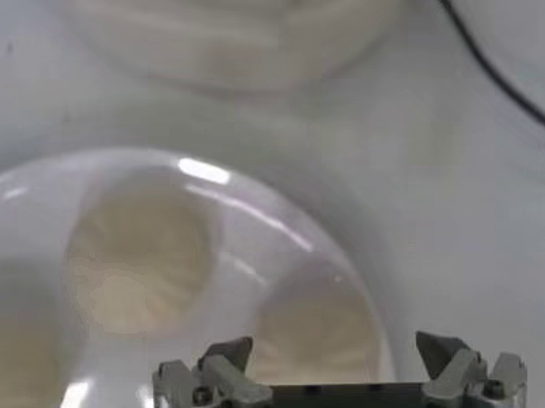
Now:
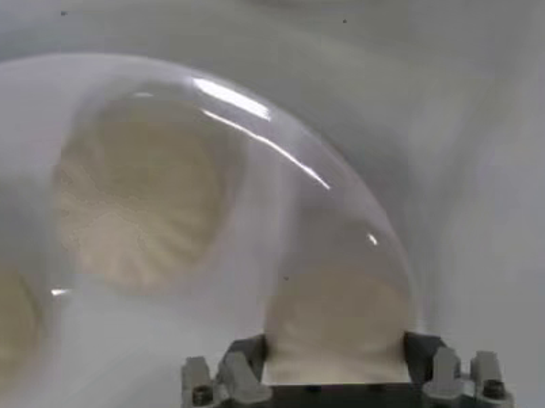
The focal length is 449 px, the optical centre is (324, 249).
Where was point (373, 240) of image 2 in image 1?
[338, 279]
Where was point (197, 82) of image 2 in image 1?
[179, 164]
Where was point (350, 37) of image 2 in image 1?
[301, 114]
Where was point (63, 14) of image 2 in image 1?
[65, 122]
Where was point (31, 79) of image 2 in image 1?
[45, 177]
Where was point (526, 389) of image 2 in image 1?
hidden
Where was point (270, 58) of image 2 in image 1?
[237, 138]
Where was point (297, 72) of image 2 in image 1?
[260, 147]
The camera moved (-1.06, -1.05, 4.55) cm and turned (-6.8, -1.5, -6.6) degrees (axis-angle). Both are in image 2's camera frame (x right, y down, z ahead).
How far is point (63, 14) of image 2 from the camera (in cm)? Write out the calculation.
Match in image 1: (65, 122)
Lens distortion: small
Corrected for the turn = (65, 122) rotated by (6.8, 1.5, 6.6) degrees = (89, 35)
Shift in x = 89 - 63 = 26 px
Pixels from centre = 89 - 324 = -235 px
Depth = (focal length · move right - pixels from centre · move ahead) / shift = (449 · (-1.06) - (-235) · 4.55) / 26 = (-475.94 - (-1069.25)) / 26 = 593.31 / 26 = 22.8 cm
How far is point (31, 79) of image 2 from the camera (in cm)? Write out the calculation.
Match in image 1: (45, 177)
Lens distortion: small
Corrected for the turn = (45, 177) rotated by (6.8, 1.5, 6.6) degrees = (66, 91)
Shift in x = 66 - 31 = 35 px
Pixels from centre = 66 - 324 = -258 px
Depth = (focal length · move right - pixels from centre · move ahead) / shift = (449 · (-1.06) - (-258) · 4.55) / 35 = (-475.94 - (-1173.9)) / 35 = 697.96 / 35 = 19.9 cm
